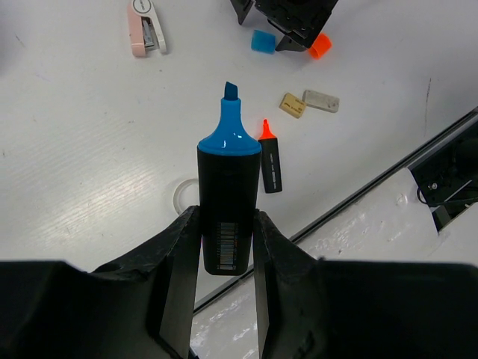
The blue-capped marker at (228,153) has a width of 2.6 cm.
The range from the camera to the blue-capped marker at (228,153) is 12.1 cm.
